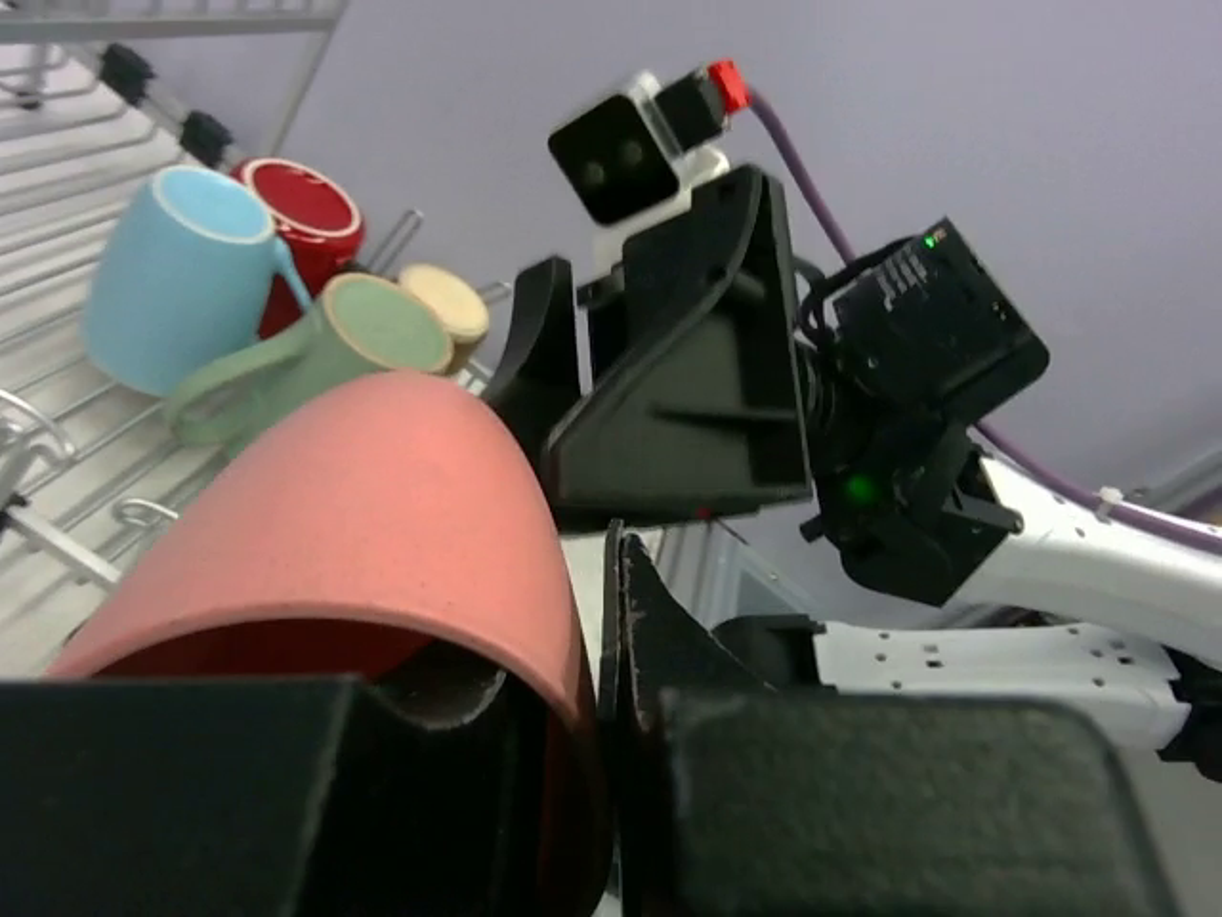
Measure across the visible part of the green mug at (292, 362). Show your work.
Physical size ≈ 14.1 cm
Endpoints: (164, 414), (426, 309)
Size in the image = √((426 − 164)² + (414 − 309)²) = 282 px
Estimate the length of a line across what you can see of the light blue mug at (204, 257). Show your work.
Physical size ≈ 11.7 cm
Endpoints: (82, 331), (272, 217)
Size in the image = √((272 − 82)² + (331 − 217)²) = 222 px
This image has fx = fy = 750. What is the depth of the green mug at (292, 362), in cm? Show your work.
Depth = focal length × physical size ÷ size in the image = 750 × 14.1 ÷ 282 = 37.5 cm
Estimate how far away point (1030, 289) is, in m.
0.592
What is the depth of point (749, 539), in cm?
77.9
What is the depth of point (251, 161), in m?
0.450
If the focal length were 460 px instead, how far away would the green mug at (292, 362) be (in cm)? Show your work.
Depth = focal length × physical size ÷ size in the image = 460 × 14.1 ÷ 282 = 23.0 cm
